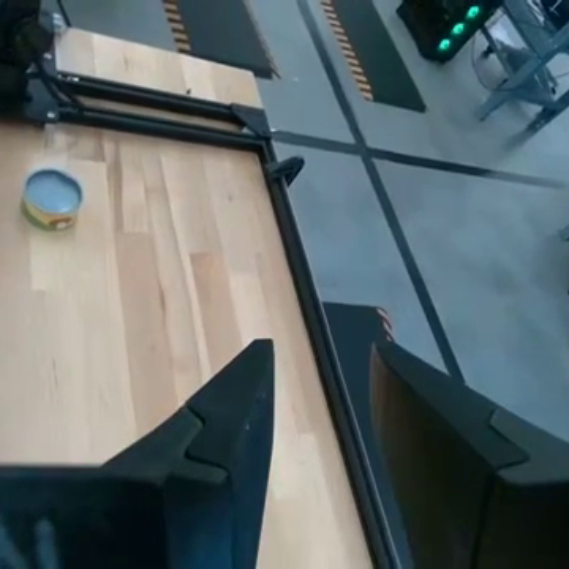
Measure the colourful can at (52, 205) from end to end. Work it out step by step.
Physical span ~ 7.0 cm
Edge pixels: (52, 169), (52, 229)
Apparent span = 229 - 169 = 60 px
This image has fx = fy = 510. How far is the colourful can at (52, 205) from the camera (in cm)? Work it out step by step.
Depth = focal length * physical span / apparent span = 510 * 7.0 / 60 = 59.5 cm
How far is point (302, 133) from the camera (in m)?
2.339
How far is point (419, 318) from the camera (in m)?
2.105
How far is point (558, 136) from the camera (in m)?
3.704
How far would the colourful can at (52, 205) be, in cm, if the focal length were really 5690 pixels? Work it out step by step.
Depth = focal length * physical span / apparent span = 5690 * 7.0 / 60 = 663.8 cm
